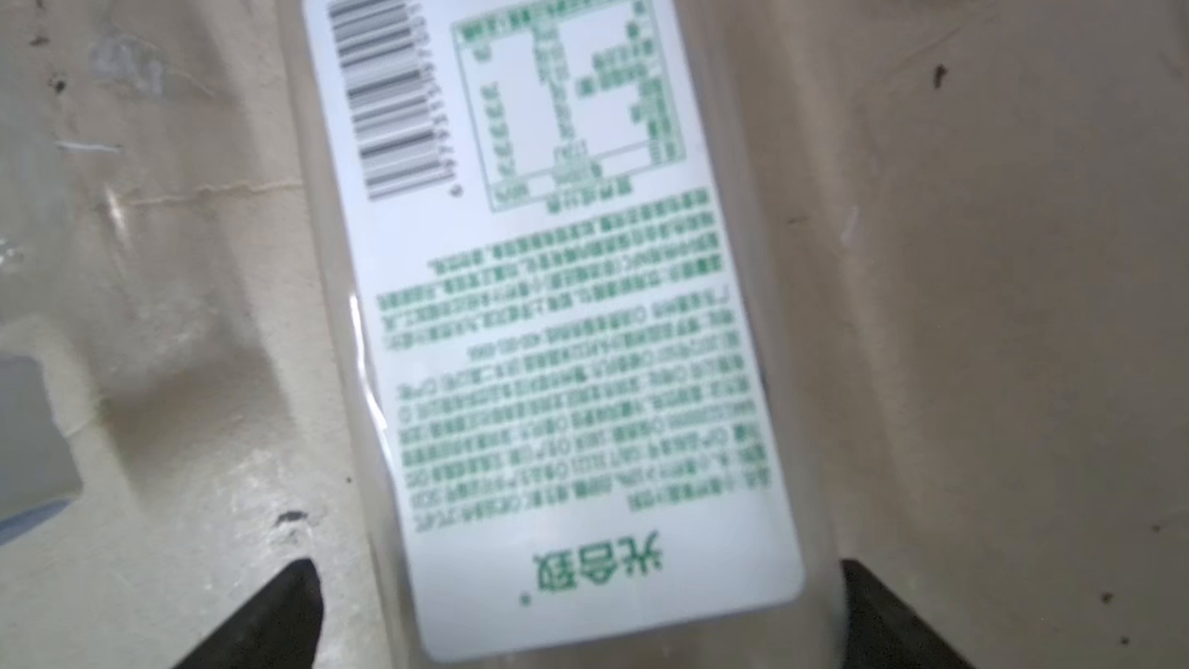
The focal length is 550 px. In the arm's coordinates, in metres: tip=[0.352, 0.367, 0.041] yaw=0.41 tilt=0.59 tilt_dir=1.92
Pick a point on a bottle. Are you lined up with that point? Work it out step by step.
Bottle: at (603, 549)
Going straight down, the gripper lands at: (569, 610)
Gap right in the picture ≈ 0.004 m
Gap up in the picture ≈ 0.016 m
Picture right, in the arm's axes = (cos(yaw), sin(yaw)) = (cos(0.41), sin(0.41)) = (0.917, 0.399)
Picture up, in the arm's axes = (-sin(yaw), cos(yaw)) = (-0.399, 0.917)
Move = gap right × picture right + gap up × picture up = 0.004 × (0.917, 0.399) + 0.016 × (-0.399, 0.917) = (-0.003, 0.016) m
Target = tip + move = (0.352, 0.367) + (-0.003, 0.016) = (0.349, 0.383) m
Length of the move = √((-0.003)² + 0.016²) = 0.016 m
Lined up (within 0.02 m)? 0.016 < 0.02, so yes
